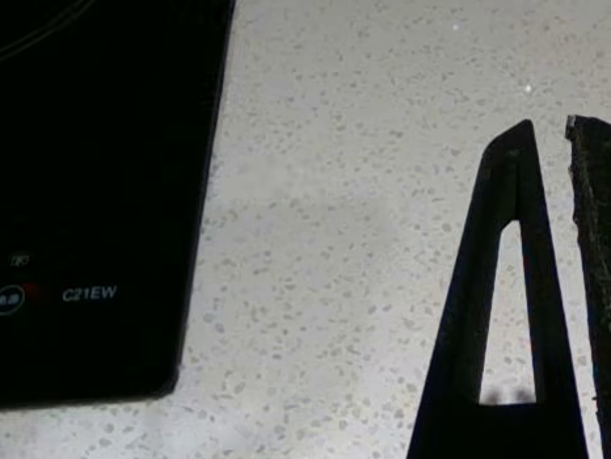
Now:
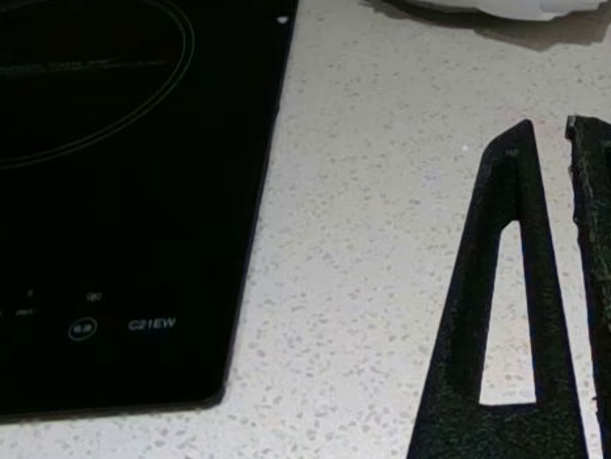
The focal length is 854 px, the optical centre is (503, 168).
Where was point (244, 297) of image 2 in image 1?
[198, 256]
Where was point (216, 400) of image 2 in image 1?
[169, 388]
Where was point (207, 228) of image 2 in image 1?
[152, 169]
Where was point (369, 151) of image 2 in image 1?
[341, 67]
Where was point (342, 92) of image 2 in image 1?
out of view
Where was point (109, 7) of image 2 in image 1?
out of view
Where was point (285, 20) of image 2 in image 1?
out of view
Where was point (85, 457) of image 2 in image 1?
out of view
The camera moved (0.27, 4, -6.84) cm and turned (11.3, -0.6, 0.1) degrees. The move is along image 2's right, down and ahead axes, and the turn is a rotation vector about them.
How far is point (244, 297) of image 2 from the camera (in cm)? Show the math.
Same point in image 1: (198, 256)
Lens distortion: small
Without the rotation = (198, 256) rotated by (-11.3, 0.6, -0.1) degrees = (196, 432)
Shift in y = 432 - 297 = 135 px
Pixels from centre = 432 - 168 = 264 px
Depth = (focal length · move down - pixels from centre · move ahead) / shift = (854 · 4 - 264 · (-6.84)) / 135 = (3416 - (-1805.76)) / 135 = 5221.76 / 135 = 38.7 cm
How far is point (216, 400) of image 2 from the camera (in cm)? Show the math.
Same point in image 1: (169, 388)
Lens distortion: small
Without the rotation = (169, 388) rotated by (-11.3, 0.6, -0.1) degrees = (155, 579)
Shift in y = 579 - 400 = 179 px
Pixels from centre = 579 - 168 = 411 px
Depth = (focal length · move down - pixels from centre · move ahead) / shift = (854 · 4 - 411 · (-6.84)) / 179 = (3416 - (-2811.24)) / 179 = 6227.24 / 179 = 34.8 cm
